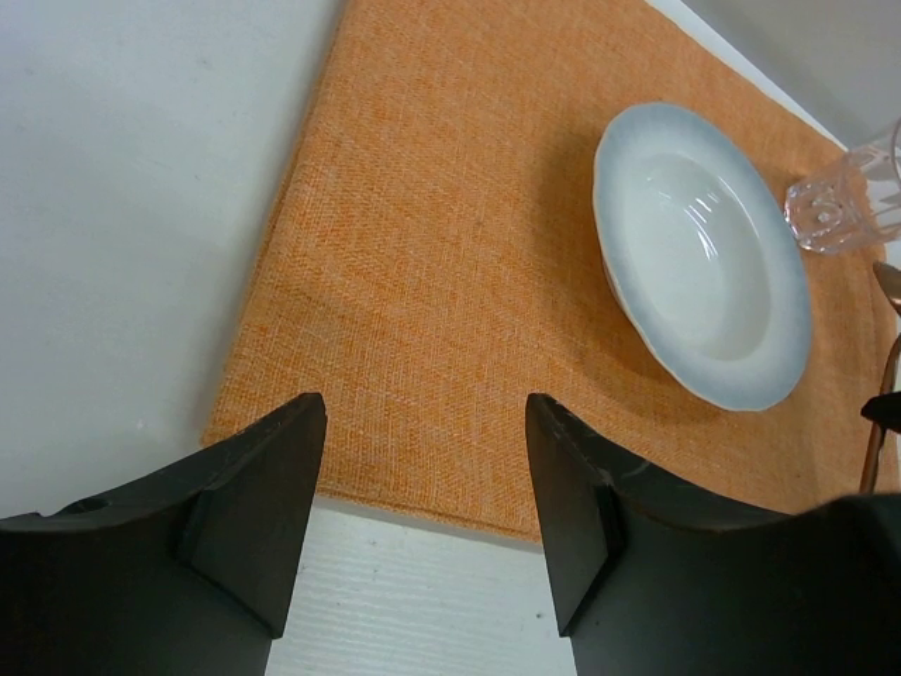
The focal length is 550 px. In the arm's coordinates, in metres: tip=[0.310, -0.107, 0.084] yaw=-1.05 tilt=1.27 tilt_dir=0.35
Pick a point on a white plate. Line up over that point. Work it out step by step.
White plate: pixel (701, 259)
Going straight down, the gripper lands at: (353, 441)
Gap right in the image ≈ 0.222 m
Gap up in the image ≈ 0.132 m
Image right, in the arm's axes = (cos(yaw), sin(yaw)) = (cos(-1.05), sin(-1.05)) = (0.498, -0.867)
Image up, in the arm's axes = (-sin(yaw), cos(yaw)) = (0.867, 0.498)
Move = gap right · image right + gap up · image up = 0.222 · (0.498, -0.867) + 0.132 · (0.867, 0.498) = (0.225, -0.127) m
Target = tip + move = (0.310, -0.107) + (0.225, -0.127) = (0.535, -0.234) m
Distance to move = √(0.225² + (-0.127)²) = 0.258 m
Lined up already (within 0.02 m)? 0.258 ≥ 0.02, so no
